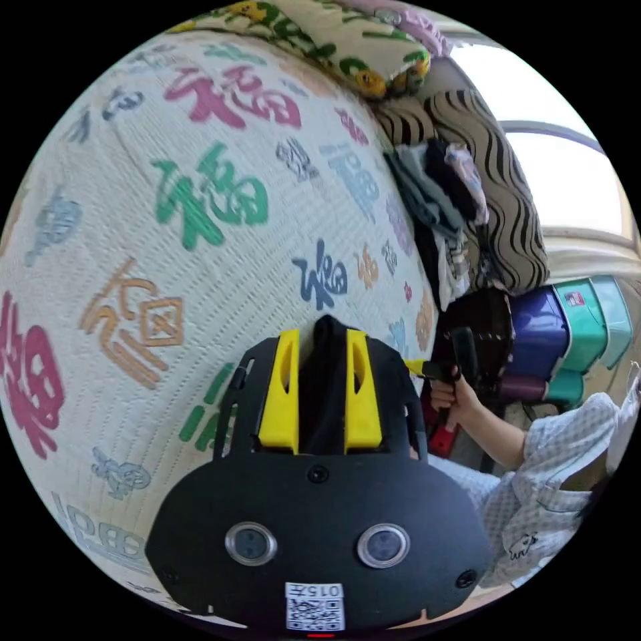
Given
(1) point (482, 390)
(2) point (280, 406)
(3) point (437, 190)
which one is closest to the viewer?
(2) point (280, 406)

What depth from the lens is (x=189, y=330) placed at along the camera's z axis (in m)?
0.10

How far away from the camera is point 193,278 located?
0.10m

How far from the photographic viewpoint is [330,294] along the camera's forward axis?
0.18 metres

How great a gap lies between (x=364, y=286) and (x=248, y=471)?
0.21 meters

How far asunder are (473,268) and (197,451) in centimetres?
91.5

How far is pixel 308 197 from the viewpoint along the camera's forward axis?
0.515 feet

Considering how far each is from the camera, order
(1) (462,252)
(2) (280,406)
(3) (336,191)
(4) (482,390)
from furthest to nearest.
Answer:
(4) (482,390), (1) (462,252), (3) (336,191), (2) (280,406)

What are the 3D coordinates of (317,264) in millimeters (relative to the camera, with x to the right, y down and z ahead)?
(-5, -59, 166)

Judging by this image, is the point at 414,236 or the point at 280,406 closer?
the point at 280,406

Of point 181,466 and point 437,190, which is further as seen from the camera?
point 437,190

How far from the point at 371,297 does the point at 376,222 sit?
0.407ft

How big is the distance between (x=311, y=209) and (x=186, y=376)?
0.573 ft

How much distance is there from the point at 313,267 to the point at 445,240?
1.526 ft

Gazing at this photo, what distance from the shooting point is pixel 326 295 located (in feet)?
0.58

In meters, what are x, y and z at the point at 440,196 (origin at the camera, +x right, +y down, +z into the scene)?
(0.283, -0.317, 0.332)

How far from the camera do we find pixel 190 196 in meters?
0.09

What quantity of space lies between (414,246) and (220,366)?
1.483 feet

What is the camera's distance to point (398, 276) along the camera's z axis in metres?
0.30

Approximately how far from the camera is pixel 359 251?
8.48 inches

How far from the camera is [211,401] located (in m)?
0.11

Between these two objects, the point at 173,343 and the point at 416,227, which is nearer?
the point at 173,343

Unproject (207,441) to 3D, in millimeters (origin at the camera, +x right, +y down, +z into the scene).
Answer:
(-81, 80, 102)
